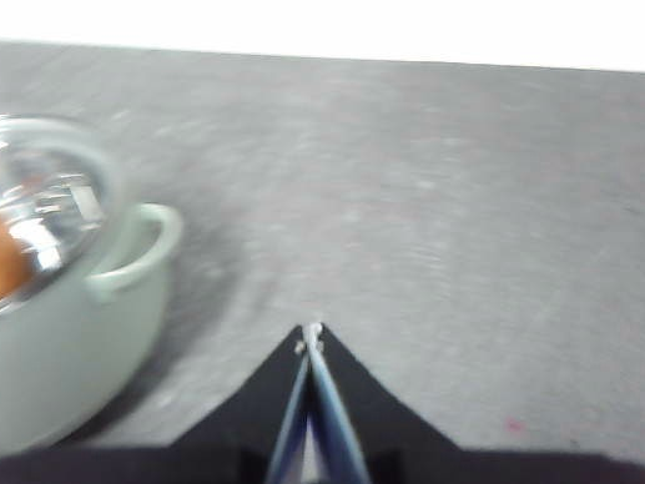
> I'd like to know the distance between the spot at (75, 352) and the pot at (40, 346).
2.5 centimetres
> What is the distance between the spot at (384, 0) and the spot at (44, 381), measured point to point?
62.0 centimetres
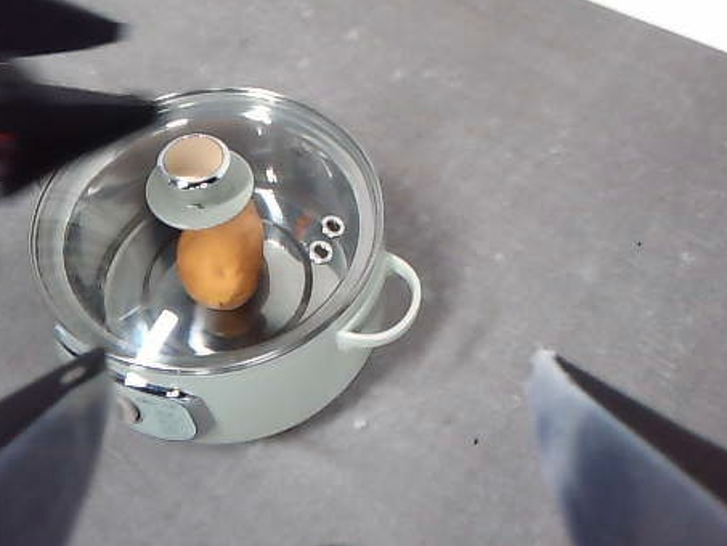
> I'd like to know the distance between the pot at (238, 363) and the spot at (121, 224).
19.2 centimetres
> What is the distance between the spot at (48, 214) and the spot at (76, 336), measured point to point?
10.2 centimetres
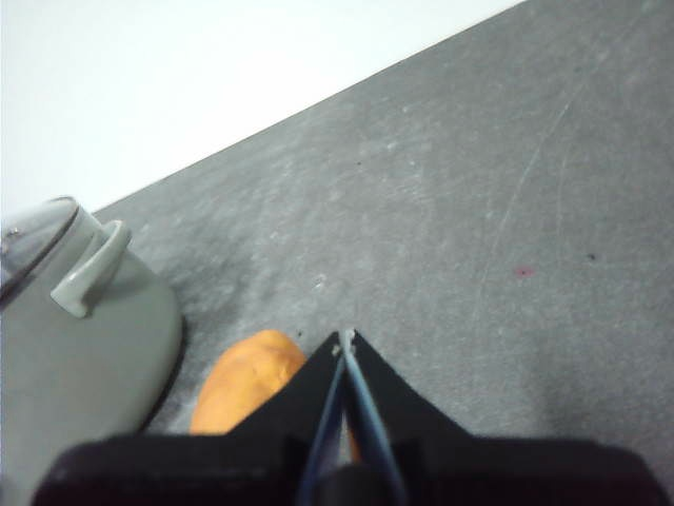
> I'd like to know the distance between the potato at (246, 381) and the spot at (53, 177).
89.8 centimetres
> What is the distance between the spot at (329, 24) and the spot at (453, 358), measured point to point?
60.0 centimetres
